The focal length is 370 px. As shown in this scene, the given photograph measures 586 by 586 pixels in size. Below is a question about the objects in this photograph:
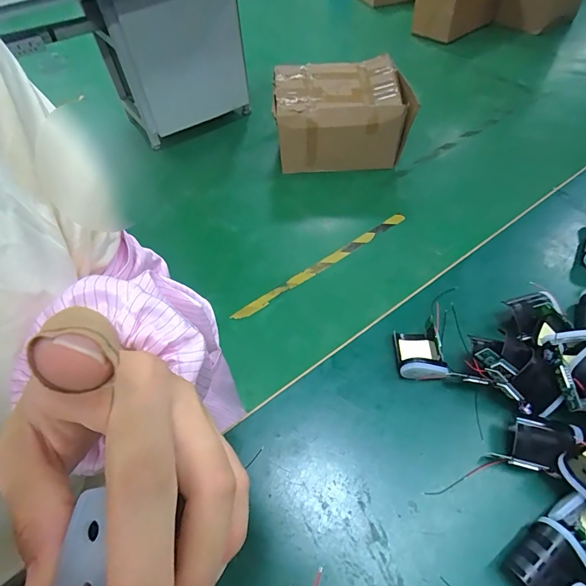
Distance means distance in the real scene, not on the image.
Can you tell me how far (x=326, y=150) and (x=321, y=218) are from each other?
29.8 cm

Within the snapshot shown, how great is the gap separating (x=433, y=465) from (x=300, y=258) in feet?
3.798

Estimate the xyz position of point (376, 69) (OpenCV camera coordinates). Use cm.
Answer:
(37.1, -99.4, 164.1)

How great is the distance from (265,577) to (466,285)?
0.922ft

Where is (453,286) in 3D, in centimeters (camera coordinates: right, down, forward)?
(14.8, -0.6, 34.1)

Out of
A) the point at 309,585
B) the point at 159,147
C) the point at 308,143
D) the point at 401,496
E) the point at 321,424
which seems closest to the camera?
the point at 309,585

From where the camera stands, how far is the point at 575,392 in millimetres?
245

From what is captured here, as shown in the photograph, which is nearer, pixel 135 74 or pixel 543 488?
pixel 543 488

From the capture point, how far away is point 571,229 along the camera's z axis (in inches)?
14.60

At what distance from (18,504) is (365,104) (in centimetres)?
168.5

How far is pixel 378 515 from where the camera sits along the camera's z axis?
0.798 feet

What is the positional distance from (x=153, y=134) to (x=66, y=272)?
1786mm

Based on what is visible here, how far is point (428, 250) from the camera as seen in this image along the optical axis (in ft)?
4.276

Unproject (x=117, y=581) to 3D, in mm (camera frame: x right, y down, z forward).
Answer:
(-44, 72, 93)

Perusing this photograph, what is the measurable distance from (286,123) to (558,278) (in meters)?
1.384

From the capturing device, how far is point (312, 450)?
0.268m

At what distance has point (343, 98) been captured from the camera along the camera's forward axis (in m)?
1.545

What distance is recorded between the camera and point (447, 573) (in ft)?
0.738

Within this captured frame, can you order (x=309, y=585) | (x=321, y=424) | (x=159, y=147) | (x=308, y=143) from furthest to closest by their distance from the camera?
(x=159, y=147) → (x=308, y=143) → (x=321, y=424) → (x=309, y=585)

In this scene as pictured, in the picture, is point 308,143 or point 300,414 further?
point 308,143

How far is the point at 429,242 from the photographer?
130.4cm

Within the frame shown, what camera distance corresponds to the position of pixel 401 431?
272 mm

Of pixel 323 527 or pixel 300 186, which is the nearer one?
pixel 323 527
